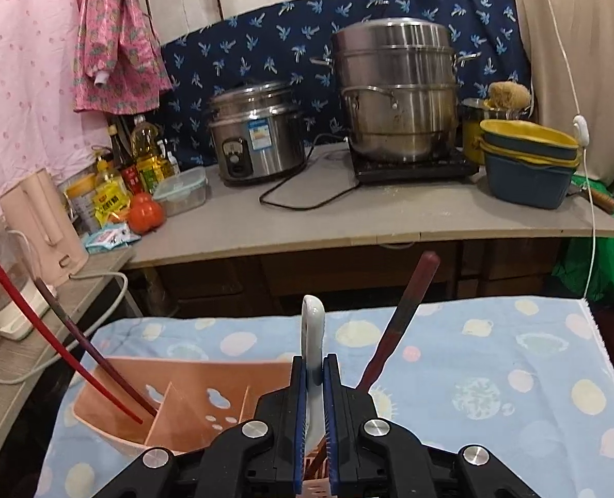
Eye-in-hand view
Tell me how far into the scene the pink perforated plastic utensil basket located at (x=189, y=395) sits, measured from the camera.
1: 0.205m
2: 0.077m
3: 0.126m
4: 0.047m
1
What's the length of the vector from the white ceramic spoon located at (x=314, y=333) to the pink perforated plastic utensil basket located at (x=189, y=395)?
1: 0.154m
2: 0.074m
1
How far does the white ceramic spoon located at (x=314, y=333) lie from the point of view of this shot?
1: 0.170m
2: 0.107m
2
